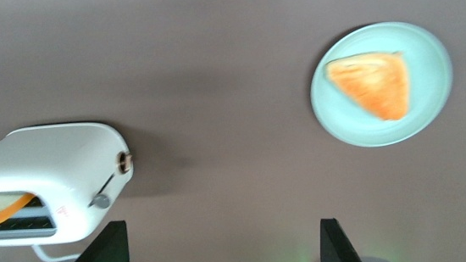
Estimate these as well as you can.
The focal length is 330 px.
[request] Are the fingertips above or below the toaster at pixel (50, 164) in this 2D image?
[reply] Below.
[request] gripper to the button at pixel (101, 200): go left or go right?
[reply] Left.
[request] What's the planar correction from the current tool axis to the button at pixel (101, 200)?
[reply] Left by 20.0 cm; down by 12.2 cm.
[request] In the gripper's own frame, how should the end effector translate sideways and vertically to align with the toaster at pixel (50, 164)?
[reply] Left by 26.3 cm; down by 6.6 cm.
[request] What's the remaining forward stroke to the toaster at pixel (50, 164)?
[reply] 28.3 cm.
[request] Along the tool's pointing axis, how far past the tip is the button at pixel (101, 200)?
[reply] 29.2 cm.
